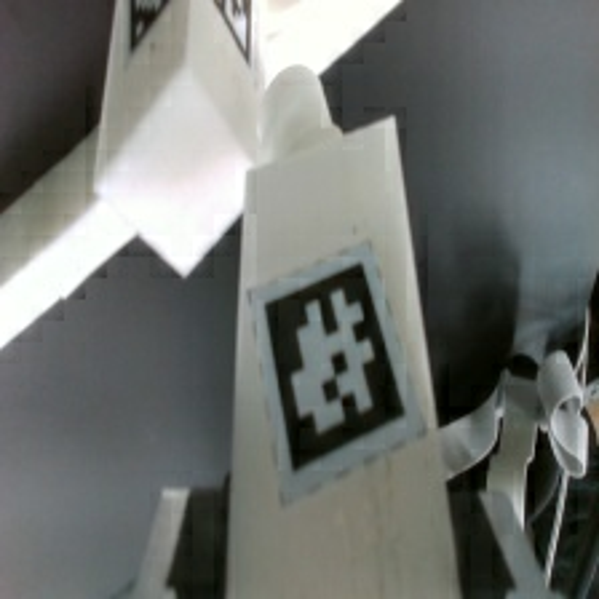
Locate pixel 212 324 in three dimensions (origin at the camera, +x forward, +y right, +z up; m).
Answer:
(0.316, -0.068, -0.013)

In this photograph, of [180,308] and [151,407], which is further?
[151,407]

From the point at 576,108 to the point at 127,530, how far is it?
0.456 metres

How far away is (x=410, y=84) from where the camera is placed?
0.844 ft

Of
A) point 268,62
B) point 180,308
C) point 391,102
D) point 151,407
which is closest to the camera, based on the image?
point 268,62

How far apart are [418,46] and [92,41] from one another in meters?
0.172

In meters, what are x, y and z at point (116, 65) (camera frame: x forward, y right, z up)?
(0.127, -0.056, 0.039)

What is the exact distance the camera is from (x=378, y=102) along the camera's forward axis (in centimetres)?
25.8

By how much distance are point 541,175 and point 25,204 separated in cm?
35.6

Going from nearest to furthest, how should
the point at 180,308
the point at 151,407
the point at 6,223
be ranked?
the point at 6,223
the point at 180,308
the point at 151,407

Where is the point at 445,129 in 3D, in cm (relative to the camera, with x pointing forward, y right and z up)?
(28.5, 9.5, 6.2)

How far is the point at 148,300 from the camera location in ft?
0.936

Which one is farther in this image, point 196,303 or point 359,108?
point 196,303

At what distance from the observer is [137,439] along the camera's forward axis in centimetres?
36.2

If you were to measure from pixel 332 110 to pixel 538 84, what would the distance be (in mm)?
148

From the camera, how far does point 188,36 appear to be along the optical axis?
0.111 metres

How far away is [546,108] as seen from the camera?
30.3cm

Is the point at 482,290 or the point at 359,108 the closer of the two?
the point at 359,108

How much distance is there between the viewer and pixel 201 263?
0.282m

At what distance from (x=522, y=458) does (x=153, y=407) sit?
1.080 feet

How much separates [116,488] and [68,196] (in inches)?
9.11

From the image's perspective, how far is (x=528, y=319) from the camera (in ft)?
1.507

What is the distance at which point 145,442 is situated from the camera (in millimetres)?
367
